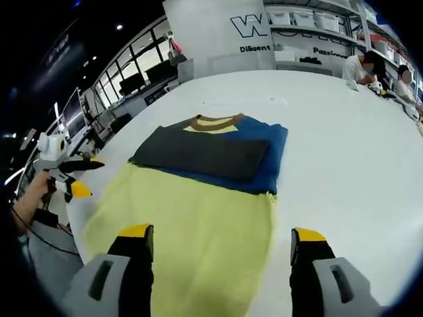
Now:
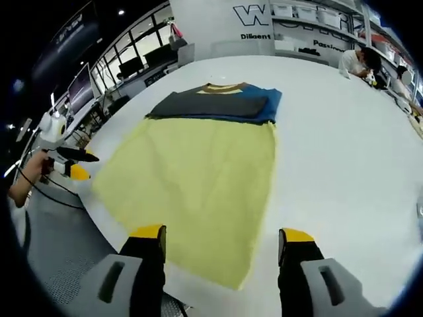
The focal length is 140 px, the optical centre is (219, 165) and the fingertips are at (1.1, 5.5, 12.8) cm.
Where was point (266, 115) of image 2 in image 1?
[265, 176]
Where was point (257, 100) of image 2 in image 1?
[255, 148]
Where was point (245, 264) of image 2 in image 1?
out of view
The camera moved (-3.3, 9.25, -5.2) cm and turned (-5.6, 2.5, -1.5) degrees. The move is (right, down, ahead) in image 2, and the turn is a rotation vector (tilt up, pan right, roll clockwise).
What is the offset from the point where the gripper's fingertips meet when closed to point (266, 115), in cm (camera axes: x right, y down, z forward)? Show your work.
In image 1: (265, 176)
Lens distortion: too large to triangulate
Depth ≈ 23.4 cm
Right of the camera ≈ 8.7 cm
Down from the camera ≈ -9.2 cm
From the fingertips = (right, down, depth) − fingertips = (8.7, -9.2, 23.4) − (1.1, 5.5, 12.8) = (7.6, -14.7, 10.6) cm
Would closing now pinch that exact spot? no
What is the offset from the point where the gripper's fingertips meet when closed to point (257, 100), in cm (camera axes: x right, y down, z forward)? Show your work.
In image 1: (255, 148)
Lens distortion: too large to triangulate
Depth ≈ 27.5 cm
Right of the camera ≈ 8.4 cm
Down from the camera ≈ -14.4 cm
From the fingertips = (right, down, depth) − fingertips = (8.4, -14.4, 27.5) − (1.1, 5.5, 12.8) = (7.3, -19.9, 14.7) cm
Would closing now pinch that exact spot? no
